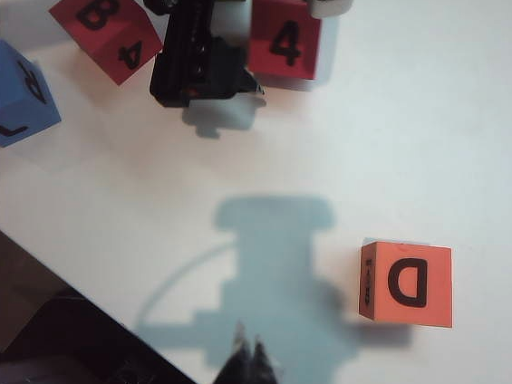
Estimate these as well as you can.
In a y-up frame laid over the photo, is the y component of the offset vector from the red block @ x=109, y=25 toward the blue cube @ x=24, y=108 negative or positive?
negative

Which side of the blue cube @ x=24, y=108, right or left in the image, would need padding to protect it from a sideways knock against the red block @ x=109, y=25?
right

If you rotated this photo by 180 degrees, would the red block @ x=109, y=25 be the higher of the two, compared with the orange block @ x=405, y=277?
no

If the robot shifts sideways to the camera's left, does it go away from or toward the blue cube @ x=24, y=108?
toward

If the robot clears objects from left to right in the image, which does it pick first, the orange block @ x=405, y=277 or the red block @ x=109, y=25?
the red block

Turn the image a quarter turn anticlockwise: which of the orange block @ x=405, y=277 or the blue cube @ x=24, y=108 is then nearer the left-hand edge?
the blue cube

